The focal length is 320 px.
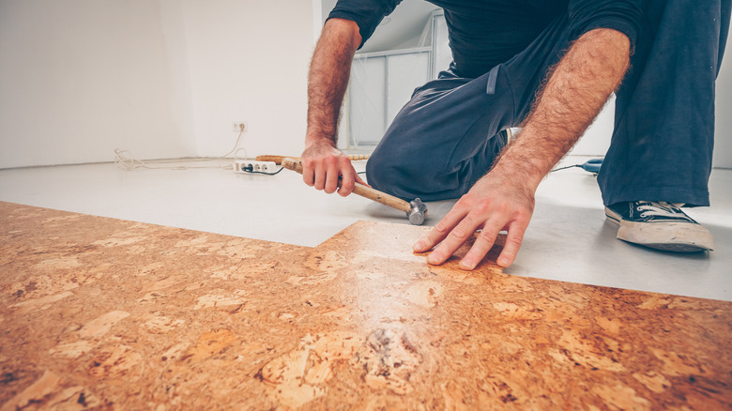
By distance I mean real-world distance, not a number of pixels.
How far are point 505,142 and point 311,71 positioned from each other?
3.47ft

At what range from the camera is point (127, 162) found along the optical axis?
311cm

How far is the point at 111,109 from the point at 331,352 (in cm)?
387

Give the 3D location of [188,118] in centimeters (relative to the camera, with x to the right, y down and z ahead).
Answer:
(-209, -102, 380)

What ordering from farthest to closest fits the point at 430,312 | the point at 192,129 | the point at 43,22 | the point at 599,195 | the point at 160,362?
the point at 192,129, the point at 43,22, the point at 599,195, the point at 430,312, the point at 160,362

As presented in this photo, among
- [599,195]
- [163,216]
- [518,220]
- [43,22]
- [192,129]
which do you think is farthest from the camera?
[192,129]

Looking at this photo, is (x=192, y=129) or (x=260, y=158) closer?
(x=260, y=158)

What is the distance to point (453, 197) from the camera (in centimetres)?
149

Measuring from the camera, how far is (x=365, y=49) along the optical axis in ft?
15.2

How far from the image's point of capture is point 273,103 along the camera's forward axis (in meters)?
3.45

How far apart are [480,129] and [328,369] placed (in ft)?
3.82

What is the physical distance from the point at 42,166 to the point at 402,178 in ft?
10.9

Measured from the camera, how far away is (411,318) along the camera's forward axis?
48 cm

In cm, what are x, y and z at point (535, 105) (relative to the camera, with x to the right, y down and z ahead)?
(46, -27, 87)

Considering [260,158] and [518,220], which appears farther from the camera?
[260,158]

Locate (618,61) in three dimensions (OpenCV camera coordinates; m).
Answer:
(0.58, -0.33, 0.74)

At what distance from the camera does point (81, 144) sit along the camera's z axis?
302 cm

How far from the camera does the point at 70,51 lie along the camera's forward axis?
2855mm

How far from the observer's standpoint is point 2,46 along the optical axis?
2.52m

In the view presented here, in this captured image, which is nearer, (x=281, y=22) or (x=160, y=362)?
(x=160, y=362)

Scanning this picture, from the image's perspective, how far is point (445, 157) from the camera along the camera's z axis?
1316mm

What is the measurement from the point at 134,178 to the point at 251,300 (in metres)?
2.19

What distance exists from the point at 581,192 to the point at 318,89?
1.39 meters
